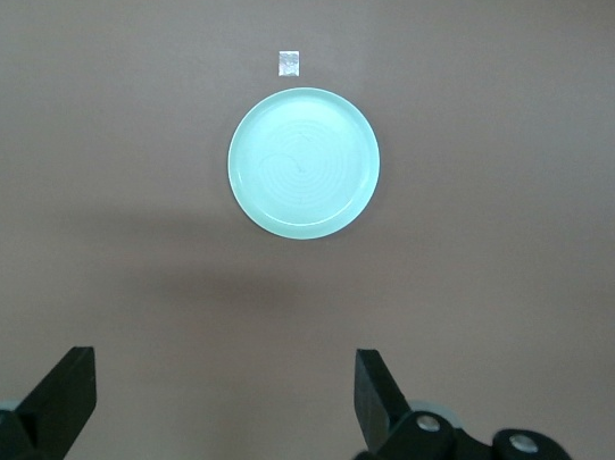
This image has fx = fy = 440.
Is the green plate located at <304, 164> right of the gripper or left of it? Use a full sentence.
With respect to the fingers, the green plate located at <304, 164> is located on the right.

Determine if the end effector, advanced 20cm along its pointing direction, would still be short of the green plate located at <304, 164>.
Yes.

